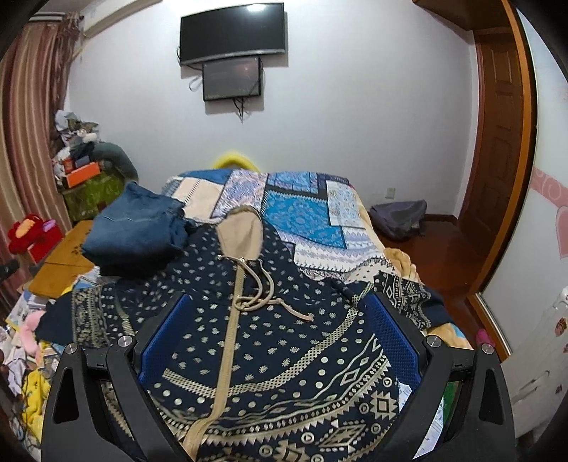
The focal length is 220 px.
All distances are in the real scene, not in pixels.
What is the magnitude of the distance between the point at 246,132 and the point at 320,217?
38.84 inches

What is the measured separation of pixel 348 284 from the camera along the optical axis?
1.185ft

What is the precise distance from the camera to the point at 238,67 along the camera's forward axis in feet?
3.436

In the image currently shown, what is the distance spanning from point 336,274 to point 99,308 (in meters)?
0.492

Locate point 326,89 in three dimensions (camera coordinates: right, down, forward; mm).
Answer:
(326, -960, 1174)

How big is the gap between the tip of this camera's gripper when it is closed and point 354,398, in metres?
0.143

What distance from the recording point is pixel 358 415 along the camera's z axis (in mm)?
139

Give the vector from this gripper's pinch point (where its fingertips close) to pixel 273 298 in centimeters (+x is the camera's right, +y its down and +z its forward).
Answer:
(-0.7, 6.9, 22.6)

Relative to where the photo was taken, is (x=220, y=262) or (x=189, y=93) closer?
(x=220, y=262)

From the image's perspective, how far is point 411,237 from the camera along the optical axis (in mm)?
1445

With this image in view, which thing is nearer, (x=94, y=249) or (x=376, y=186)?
(x=94, y=249)

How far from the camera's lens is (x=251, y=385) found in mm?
200

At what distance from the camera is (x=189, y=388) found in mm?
188

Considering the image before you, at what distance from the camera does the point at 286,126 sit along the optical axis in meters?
1.325

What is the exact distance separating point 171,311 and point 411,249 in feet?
5.305

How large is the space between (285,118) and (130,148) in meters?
1.213

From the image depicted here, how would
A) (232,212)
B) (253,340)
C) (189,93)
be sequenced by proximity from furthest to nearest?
(189,93) > (232,212) > (253,340)

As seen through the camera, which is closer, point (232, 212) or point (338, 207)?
point (232, 212)

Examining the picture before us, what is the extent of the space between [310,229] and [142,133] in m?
1.502

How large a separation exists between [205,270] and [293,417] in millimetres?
311

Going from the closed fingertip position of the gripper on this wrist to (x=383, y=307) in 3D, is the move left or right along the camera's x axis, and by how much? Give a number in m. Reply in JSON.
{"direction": "right", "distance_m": 0.049}

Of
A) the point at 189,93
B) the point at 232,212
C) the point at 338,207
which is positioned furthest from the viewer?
the point at 189,93

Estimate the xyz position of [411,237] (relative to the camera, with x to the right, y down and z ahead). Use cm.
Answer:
(103.7, 1.7, 144.5)

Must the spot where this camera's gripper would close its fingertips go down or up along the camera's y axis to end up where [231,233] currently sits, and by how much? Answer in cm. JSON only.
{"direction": "up", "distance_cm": 4.1}

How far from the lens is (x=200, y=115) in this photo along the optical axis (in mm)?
1269

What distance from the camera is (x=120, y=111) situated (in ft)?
3.840

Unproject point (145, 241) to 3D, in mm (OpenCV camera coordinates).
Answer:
(-246, 11, 355)
